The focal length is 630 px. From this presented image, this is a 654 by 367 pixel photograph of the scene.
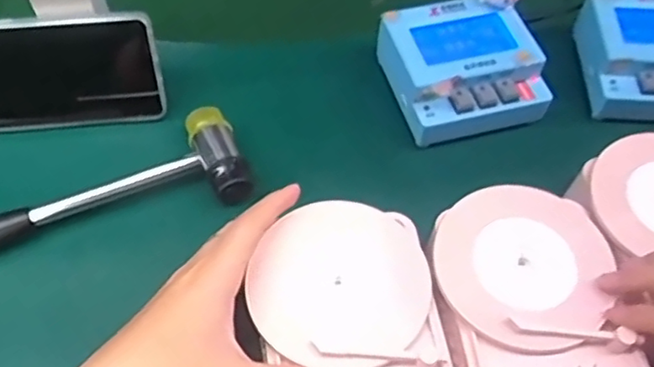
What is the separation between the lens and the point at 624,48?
0.46m

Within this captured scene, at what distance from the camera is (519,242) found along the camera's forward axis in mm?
368

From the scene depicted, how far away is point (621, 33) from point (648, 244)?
186mm

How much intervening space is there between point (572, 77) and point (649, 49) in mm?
63

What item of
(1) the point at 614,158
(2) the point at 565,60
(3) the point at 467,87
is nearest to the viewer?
(1) the point at 614,158

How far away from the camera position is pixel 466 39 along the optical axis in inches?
18.39

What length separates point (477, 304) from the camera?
346 millimetres

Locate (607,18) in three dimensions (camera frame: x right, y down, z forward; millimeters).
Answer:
(211, -125, 479)

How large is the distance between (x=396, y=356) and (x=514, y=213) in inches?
4.58

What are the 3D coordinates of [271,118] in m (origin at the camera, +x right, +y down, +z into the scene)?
(-0.045, -0.053, 0.515)

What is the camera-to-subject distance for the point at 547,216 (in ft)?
1.24

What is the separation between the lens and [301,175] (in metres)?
0.51

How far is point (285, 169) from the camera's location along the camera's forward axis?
0.51 meters

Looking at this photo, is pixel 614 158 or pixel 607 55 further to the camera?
pixel 607 55

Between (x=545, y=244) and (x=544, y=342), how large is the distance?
0.06 metres

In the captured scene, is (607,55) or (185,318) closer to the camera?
(185,318)

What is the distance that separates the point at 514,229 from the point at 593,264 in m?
0.05

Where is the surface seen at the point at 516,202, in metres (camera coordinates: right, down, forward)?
(0.114, 0.012, 0.381)

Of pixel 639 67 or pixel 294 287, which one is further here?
pixel 639 67

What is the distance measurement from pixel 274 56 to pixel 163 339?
276 mm

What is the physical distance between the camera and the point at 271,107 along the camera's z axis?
515 mm

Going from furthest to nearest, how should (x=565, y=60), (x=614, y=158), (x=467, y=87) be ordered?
(x=565, y=60)
(x=467, y=87)
(x=614, y=158)

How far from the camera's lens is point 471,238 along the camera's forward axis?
14.54 inches
